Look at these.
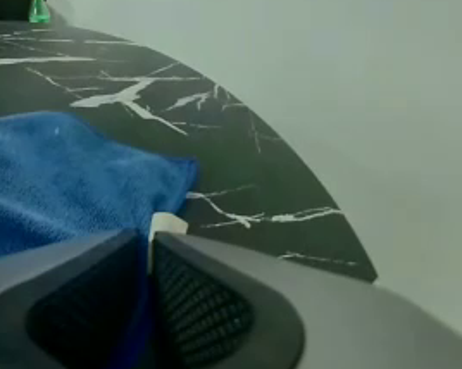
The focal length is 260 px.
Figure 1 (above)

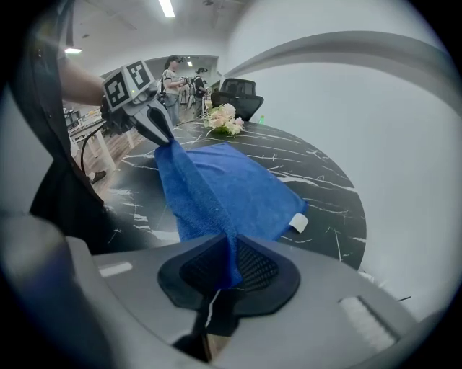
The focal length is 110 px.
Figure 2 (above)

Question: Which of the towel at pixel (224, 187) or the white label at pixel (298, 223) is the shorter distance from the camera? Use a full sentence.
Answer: Between the white label at pixel (298, 223) and the towel at pixel (224, 187), the nearer to the camera turns out to be the white label.

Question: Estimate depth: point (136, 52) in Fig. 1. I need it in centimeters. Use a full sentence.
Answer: The camera is separated from point (136, 52) in Fig. 1 by 27.2 cm.

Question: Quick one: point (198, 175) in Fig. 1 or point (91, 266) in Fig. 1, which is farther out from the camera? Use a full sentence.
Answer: Between point (198, 175) in Fig. 1 and point (91, 266) in Fig. 1, the one that lies farther from the camera is point (198, 175) in Fig. 1.

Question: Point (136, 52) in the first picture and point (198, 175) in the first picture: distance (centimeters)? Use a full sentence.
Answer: The direct distance between point (136, 52) in the first picture and point (198, 175) in the first picture works out to 21.0 cm.

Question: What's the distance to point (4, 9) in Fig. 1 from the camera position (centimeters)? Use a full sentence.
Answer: The picture puts point (4, 9) in Fig. 1 at a depth of 55.3 cm.

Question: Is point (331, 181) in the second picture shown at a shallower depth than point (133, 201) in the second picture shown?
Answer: no

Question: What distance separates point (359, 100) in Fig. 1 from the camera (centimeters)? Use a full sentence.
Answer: Point (359, 100) in Fig. 1 has a depth from the camera of 43.1 cm.

